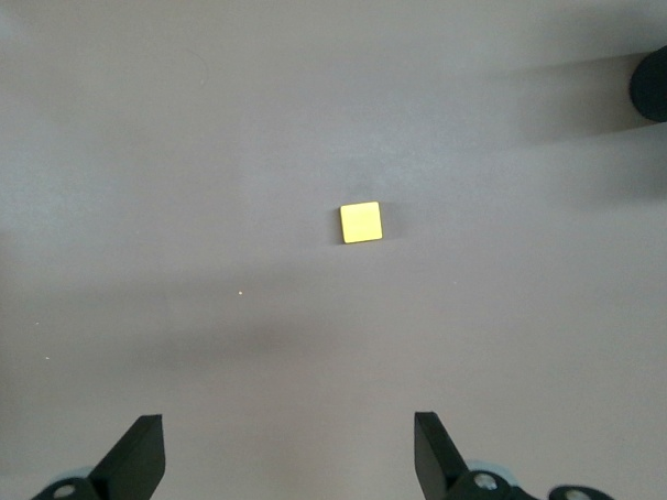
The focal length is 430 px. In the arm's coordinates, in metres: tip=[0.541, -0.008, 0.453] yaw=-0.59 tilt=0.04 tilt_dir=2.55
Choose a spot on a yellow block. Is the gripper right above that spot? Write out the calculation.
Yellow block: pixel (360, 217)
Going straight down, the gripper lands at: (320, 270)
Gap right in the picture: about 0.054 m
Gap up in the picture: about 0.076 m
Picture right, in the arm's axes = (cos(yaw), sin(yaw)) = (cos(-0.59), sin(-0.59)) = (0.831, -0.556)
Picture up, in the arm's axes = (-sin(yaw), cos(yaw)) = (0.556, 0.831)
Move = gap right * picture right + gap up * picture up = 0.054 * (0.831, -0.556) + 0.076 * (0.556, 0.831) = (0.087, 0.033) m
Goal = tip + move = (0.541, -0.008) + (0.087, 0.033) = (0.628, 0.025) m
Distance to move = sqrt(0.087^2 + 0.033^2) = 0.093 m
Lined up (within 0.02 m)? 0.093 >= 0.02, so no
